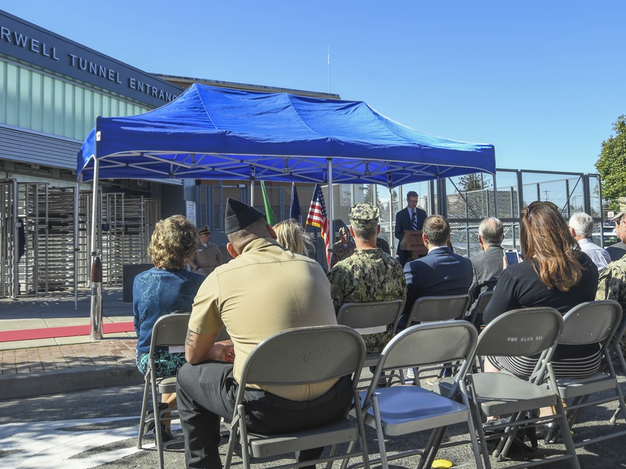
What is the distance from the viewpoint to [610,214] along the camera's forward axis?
1712 cm

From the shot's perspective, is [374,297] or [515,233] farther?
[515,233]

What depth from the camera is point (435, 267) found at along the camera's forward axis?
192 inches

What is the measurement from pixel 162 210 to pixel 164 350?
18591 millimetres

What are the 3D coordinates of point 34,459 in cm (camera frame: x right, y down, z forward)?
(-186, 150, 383)

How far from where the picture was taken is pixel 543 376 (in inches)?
142

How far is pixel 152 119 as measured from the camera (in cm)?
797

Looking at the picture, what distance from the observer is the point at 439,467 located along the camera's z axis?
11.7 ft

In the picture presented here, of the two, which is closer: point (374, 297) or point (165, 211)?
point (374, 297)

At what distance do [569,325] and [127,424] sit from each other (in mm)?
3370

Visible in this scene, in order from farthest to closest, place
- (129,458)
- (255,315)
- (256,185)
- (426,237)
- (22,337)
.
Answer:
(256,185)
(22,337)
(426,237)
(129,458)
(255,315)

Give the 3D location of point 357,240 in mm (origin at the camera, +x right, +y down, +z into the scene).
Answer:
(354, 51, 4623)

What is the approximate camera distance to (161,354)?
378 cm

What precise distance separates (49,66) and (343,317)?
1781cm

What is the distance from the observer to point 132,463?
12.2ft

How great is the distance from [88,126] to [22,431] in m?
18.2

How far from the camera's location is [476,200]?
15.2 meters

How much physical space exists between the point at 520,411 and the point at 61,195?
562 inches

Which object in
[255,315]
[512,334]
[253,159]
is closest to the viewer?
[255,315]

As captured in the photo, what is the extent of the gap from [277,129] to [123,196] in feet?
36.4

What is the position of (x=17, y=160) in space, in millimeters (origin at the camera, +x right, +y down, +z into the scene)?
(-8204, -2056, 15938)

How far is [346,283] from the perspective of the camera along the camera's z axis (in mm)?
4282

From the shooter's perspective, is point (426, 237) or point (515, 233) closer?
point (426, 237)
